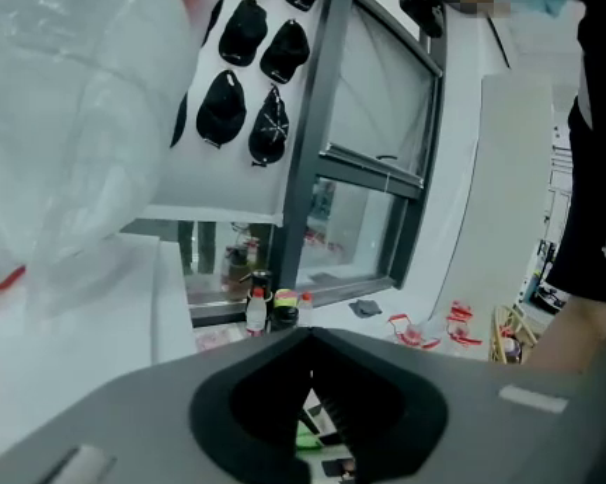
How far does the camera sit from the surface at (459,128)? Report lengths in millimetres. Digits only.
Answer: 980
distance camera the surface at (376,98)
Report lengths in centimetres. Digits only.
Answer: 80.5
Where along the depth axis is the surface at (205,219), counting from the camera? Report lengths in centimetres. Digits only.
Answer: 68.9
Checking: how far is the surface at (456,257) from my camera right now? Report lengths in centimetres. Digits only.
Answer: 105.9
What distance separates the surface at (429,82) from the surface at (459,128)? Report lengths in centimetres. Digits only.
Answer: 35.4
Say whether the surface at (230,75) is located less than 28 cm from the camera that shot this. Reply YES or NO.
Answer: NO
